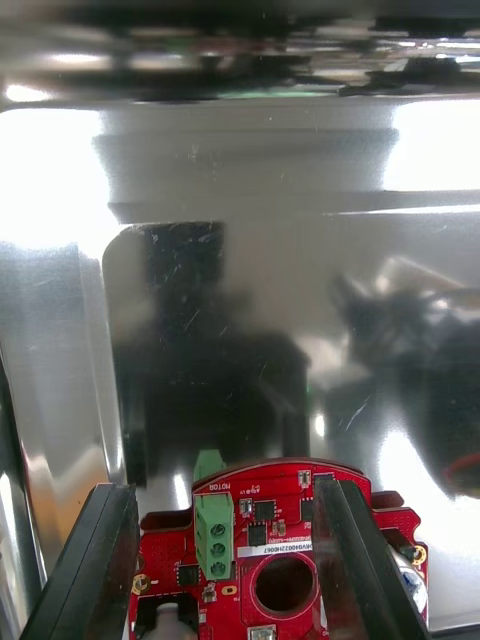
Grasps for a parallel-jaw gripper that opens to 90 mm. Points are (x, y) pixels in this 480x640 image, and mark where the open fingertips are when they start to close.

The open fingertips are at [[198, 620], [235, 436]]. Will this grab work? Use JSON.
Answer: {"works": false, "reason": "blocked"}

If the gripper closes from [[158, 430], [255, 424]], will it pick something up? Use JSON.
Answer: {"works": false, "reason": "misses"}

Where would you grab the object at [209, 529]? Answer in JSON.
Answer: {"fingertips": [[154, 533], [267, 524]]}

